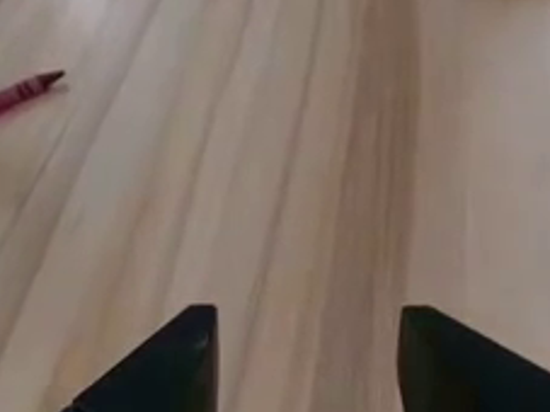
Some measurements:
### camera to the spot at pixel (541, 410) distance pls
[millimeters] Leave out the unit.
74

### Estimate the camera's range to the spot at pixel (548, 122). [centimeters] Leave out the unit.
30.7

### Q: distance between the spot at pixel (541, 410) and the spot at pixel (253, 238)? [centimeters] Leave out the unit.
22.4

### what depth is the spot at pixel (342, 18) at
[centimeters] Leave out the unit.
38.7

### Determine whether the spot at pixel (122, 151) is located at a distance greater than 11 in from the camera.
Yes.

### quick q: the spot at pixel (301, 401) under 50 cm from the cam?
Yes.

